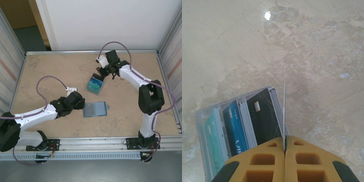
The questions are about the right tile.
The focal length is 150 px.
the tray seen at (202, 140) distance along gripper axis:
0.08 meters
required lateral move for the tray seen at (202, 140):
left
